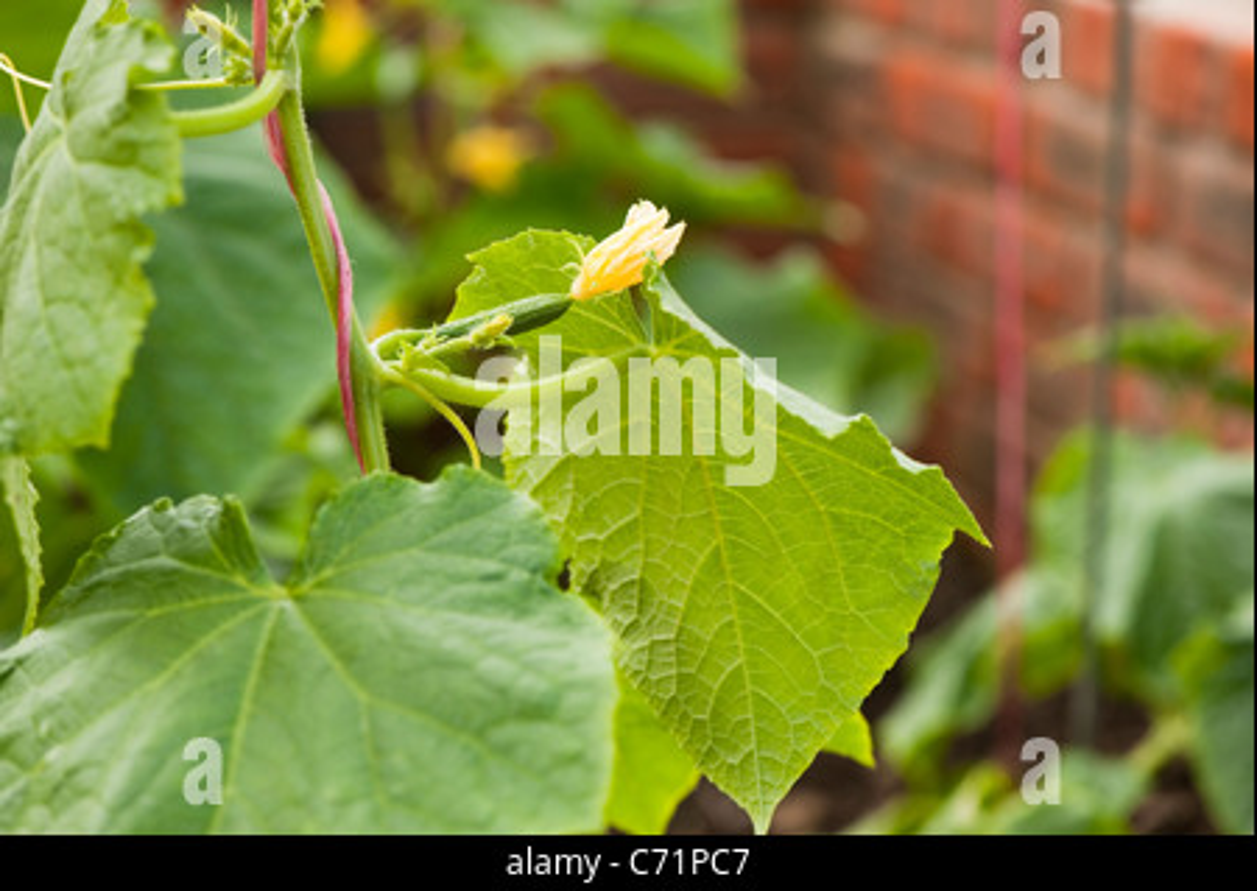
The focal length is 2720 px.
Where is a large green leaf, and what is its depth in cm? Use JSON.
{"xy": [724, 546], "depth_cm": 68.9}
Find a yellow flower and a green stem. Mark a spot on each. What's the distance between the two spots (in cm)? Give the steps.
Yellow flower: pixel (629, 252), depth ≈ 64.7 cm
Green stem: pixel (328, 272), depth ≈ 65.6 cm
Offset in the image plane ≈ 7.3 cm
Depth offset = 65.6 − 64.7 = 0.9 cm
Total distance = √(offset in the image plane² + depth offset²) = √(7.3² + 0.9²) = 7.4 cm
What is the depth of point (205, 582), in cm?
63.4
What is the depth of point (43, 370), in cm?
58.2
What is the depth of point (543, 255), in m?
0.686
